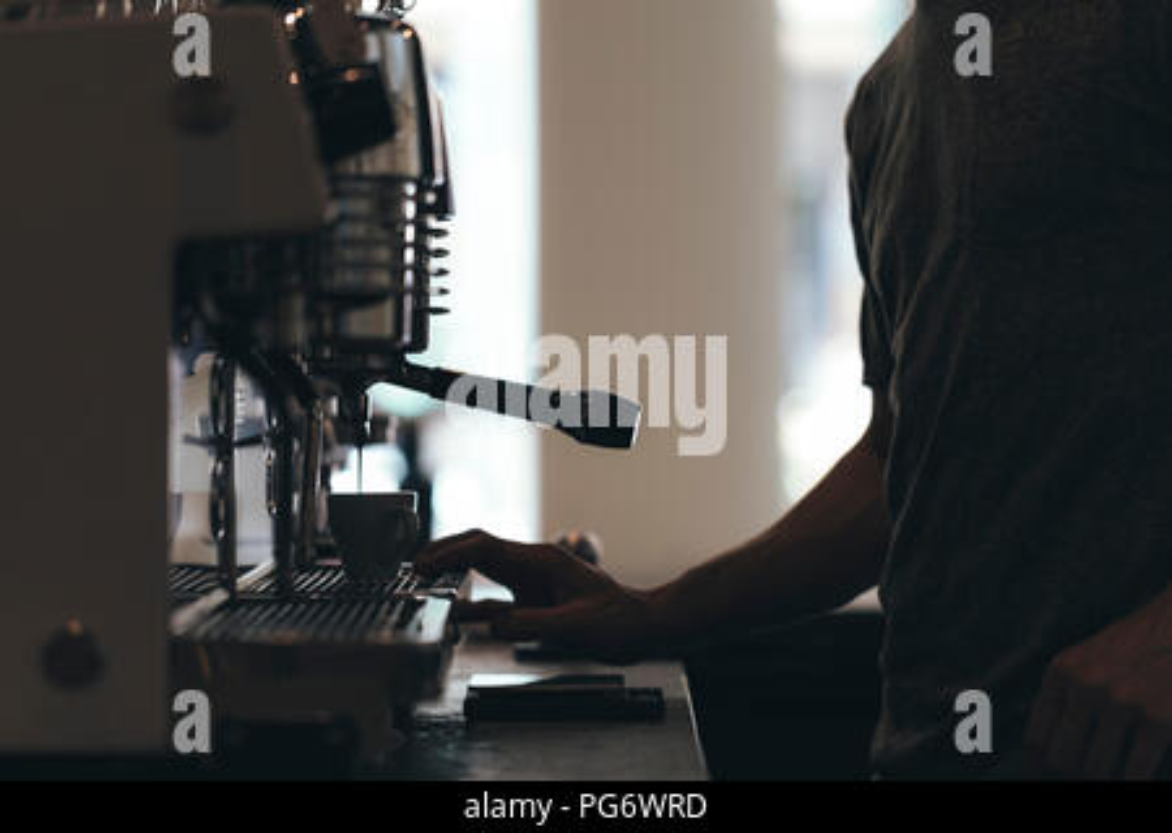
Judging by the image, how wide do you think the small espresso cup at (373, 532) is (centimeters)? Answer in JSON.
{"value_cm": 7.1}
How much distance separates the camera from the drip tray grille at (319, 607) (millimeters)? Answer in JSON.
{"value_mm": 1393}
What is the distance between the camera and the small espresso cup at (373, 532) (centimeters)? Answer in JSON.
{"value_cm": 157.8}
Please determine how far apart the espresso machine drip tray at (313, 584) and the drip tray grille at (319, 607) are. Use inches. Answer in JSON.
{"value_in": 4.6}
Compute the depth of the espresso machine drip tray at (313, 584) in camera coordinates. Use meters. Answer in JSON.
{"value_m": 1.508}
